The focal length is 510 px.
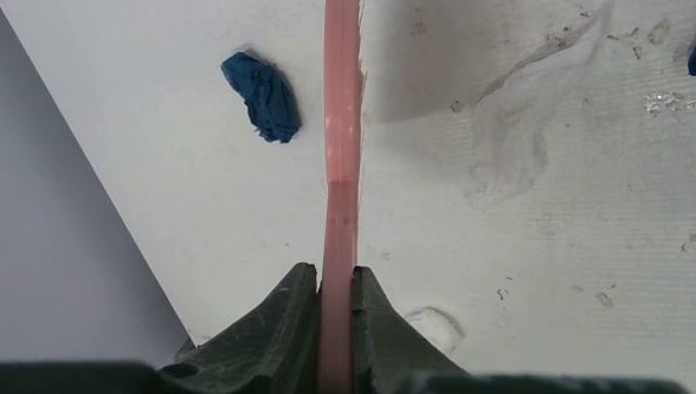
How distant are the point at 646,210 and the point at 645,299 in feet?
0.196

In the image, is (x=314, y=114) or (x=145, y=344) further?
(x=145, y=344)

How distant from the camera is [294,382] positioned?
78mm

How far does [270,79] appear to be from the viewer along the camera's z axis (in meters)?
0.325

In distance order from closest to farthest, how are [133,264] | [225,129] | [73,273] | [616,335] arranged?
[616,335] → [225,129] → [73,273] → [133,264]

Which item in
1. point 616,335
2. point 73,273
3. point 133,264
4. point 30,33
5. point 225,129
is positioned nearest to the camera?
point 616,335

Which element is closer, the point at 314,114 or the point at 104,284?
the point at 314,114

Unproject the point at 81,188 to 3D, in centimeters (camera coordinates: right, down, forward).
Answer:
(-26.5, -0.8, 51.0)

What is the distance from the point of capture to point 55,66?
440 mm

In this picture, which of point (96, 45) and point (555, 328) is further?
point (96, 45)

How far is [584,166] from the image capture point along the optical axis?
26.7cm

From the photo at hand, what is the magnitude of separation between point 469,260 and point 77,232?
38.9 centimetres

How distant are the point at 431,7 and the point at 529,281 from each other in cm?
17.5

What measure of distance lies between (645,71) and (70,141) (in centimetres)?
48.9

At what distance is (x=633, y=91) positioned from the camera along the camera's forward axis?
23.8cm

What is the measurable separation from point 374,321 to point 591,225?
226 mm

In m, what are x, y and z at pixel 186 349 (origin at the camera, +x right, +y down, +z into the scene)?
(-0.191, 0.181, 0.600)

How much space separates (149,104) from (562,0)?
1.009 ft

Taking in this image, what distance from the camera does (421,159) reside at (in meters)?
0.313

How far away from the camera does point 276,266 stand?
43.5 cm

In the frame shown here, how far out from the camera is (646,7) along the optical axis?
8.67 inches

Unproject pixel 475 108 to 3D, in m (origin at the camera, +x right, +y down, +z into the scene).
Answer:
(0.069, -0.048, 0.280)

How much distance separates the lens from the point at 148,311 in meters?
0.568
